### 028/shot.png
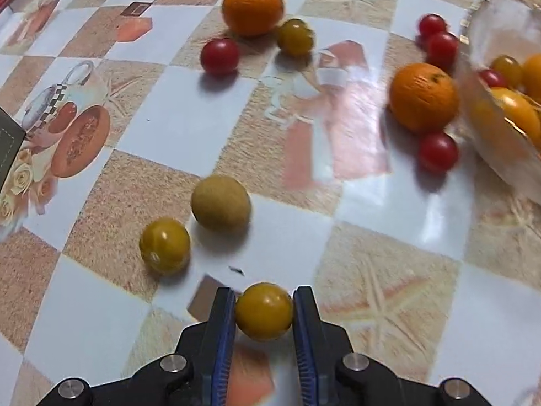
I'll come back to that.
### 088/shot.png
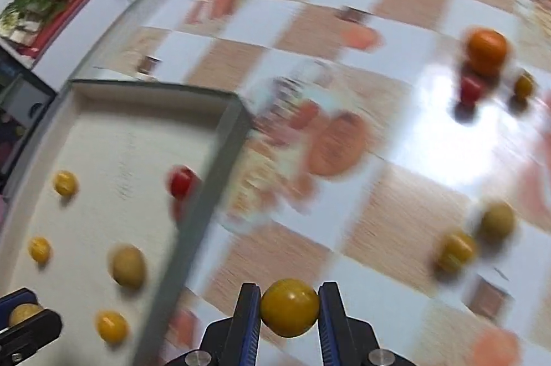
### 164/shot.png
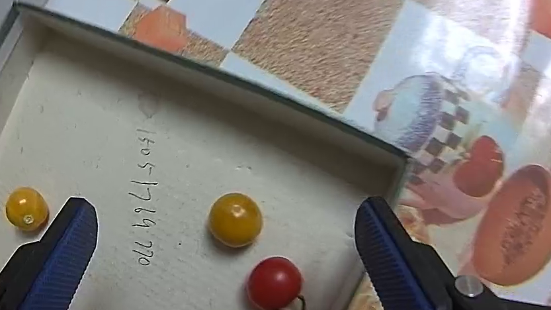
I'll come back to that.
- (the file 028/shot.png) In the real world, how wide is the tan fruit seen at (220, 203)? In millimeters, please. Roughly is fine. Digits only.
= 27
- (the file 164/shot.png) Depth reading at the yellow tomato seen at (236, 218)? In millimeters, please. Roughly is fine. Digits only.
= 149
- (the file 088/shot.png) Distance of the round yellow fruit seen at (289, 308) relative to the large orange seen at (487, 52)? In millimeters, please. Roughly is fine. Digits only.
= 213
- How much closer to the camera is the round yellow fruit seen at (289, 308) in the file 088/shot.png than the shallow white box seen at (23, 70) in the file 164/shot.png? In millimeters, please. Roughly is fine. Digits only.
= 107
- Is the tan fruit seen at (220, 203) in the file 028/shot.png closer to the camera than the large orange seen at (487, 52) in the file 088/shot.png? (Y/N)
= Y
